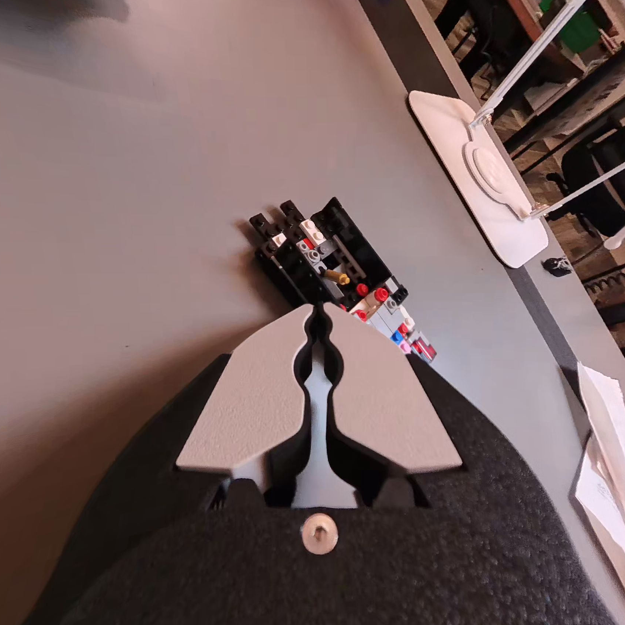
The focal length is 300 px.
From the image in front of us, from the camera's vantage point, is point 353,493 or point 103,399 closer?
point 103,399

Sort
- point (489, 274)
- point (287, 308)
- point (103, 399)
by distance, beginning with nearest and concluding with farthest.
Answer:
point (103, 399) → point (287, 308) → point (489, 274)

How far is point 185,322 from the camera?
13.4cm

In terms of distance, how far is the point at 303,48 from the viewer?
0.867 ft

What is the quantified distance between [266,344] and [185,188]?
0.353 ft

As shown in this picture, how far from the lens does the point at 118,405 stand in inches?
4.38

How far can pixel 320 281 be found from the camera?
0.15m

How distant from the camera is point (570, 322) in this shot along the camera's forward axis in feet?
1.13

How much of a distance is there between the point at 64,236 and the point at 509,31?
6.029 feet

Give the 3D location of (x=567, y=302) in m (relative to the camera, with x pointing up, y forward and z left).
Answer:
(0.012, 0.362, -0.318)

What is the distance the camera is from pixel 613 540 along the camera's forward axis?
209 millimetres

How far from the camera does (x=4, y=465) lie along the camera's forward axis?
0.302ft

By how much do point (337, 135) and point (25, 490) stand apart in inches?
10.69

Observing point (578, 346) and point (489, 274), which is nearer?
point (489, 274)

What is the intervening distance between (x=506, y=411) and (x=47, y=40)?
35.3 centimetres

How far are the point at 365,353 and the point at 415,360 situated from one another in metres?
0.01

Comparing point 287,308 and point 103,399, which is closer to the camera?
point 103,399

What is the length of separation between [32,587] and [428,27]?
26.61 inches

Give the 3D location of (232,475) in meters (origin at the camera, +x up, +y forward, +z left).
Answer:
(-0.034, 0.062, 0.017)

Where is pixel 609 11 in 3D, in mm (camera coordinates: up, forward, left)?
(226, 230, -225)

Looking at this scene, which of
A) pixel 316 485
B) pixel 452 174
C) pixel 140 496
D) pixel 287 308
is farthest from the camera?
pixel 452 174

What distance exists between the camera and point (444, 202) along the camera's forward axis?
0.29 metres

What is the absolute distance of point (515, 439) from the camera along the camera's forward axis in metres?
0.22
